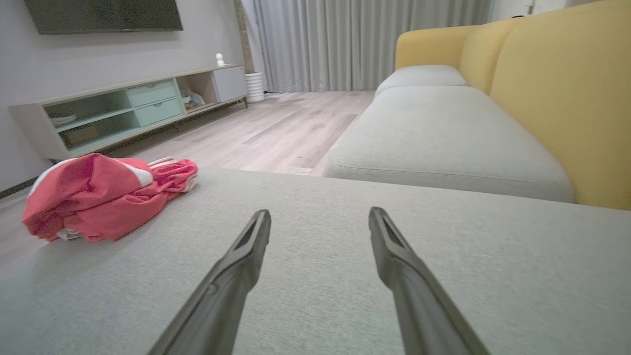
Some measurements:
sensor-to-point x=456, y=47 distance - 225 cm
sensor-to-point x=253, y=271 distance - 9 cm
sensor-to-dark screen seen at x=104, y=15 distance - 177 cm
